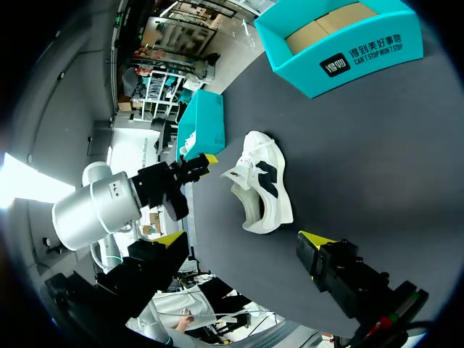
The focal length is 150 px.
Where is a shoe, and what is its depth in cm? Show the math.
Pixel: (257, 175)
Endpoints: (233, 192), (282, 172)
Span in pixels = sqrt((282 - 233)**2 + (192 - 172)**2) = 53 px
Real span ~ 13.6 cm
Depth = focal length * real span / span in pixels = 150 * 13.6 / 53 = 38.5 cm
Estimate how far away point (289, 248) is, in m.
0.37
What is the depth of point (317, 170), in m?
0.32
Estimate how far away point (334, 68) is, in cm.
20.2
